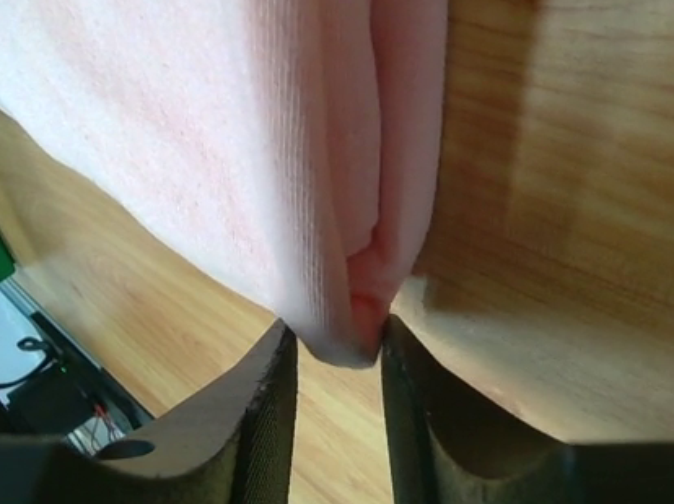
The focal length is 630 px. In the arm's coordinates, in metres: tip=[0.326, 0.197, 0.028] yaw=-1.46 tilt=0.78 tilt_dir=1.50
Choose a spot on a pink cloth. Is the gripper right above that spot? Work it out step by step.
Pink cloth: pixel (212, 34)
Going straight down, the gripper lands at: (339, 333)
Error right in the image ≈ -0.019 m
Error up in the image ≈ 0.071 m
Image right, in the arm's axes = (cos(yaw), sin(yaw)) = (cos(-1.46), sin(-1.46)) = (0.111, -0.994)
Image up, in the arm's axes = (-sin(yaw), cos(yaw)) = (0.994, 0.111)
Move = error right · image right + error up · image up = -0.019 · (0.111, -0.994) + 0.071 · (0.994, 0.111) = (0.068, 0.027) m
Target = tip + move = (0.326, 0.197) + (0.068, 0.027) = (0.394, 0.224) m
Length of the move = √(0.068² + 0.027²) = 0.073 m
Lined up (within 0.02 m)? 0.073 ≥ 0.02, so no
